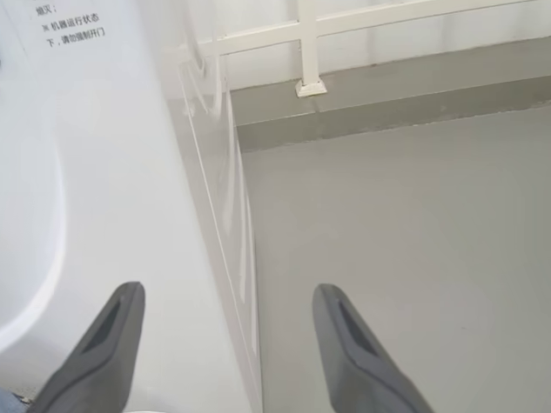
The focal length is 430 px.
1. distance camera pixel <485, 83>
39.4 inches.
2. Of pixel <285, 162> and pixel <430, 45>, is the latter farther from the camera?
Yes.
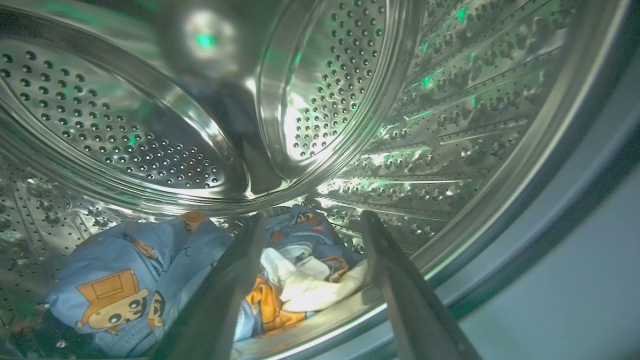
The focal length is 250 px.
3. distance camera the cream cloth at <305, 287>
6.9 inches.
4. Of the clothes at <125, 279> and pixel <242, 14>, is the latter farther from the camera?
Yes.
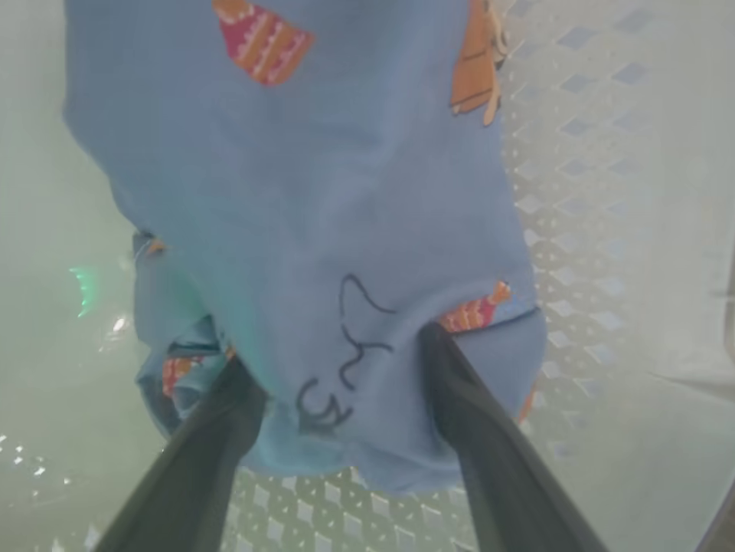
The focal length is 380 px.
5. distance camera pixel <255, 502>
6.8 inches.
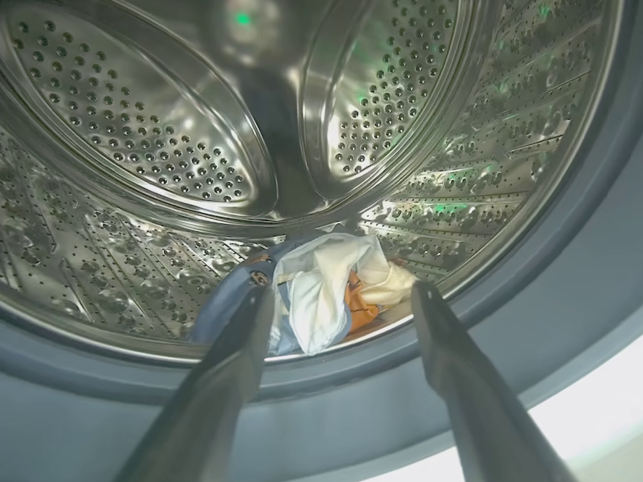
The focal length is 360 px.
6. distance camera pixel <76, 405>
6.7 inches.
